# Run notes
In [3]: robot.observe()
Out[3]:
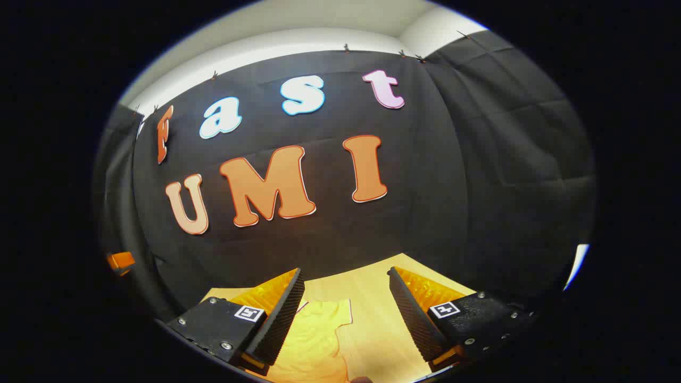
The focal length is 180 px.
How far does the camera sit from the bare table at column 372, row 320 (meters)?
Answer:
About 0.373 metres.
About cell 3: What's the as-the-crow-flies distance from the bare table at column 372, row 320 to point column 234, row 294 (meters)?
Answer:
That's roughly 0.650 metres.
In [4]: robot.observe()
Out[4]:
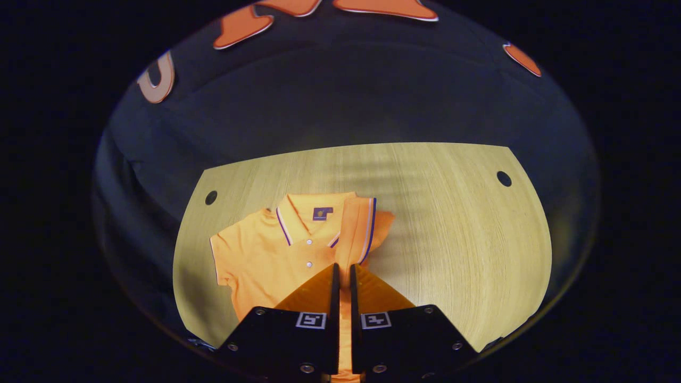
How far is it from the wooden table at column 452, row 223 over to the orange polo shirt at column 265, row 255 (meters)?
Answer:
0.360 metres or so.
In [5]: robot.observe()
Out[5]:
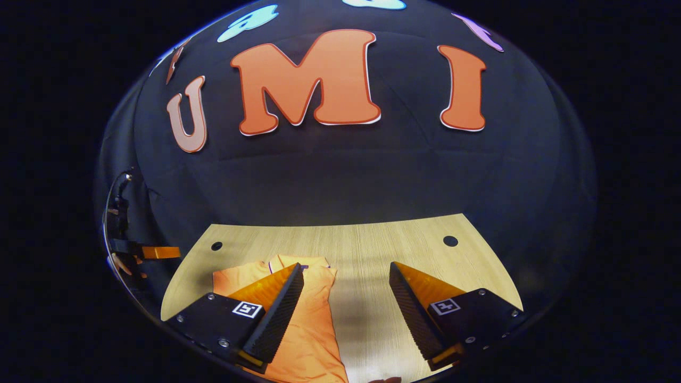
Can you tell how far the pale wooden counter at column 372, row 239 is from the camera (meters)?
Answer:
0.502 metres or so.
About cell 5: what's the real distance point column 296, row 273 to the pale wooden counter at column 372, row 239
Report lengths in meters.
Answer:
About 0.403 metres.
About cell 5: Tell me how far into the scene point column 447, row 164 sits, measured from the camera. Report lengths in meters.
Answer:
The camera is 0.393 metres from point column 447, row 164.
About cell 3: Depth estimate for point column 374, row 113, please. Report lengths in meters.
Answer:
Its depth is about 0.667 metres.
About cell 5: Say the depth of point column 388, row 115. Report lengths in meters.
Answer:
Estimated at 0.320 metres.
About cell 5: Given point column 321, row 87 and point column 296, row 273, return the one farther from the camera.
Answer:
Point column 321, row 87 sits farther back.
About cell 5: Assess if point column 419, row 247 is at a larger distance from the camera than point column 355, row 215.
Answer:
No
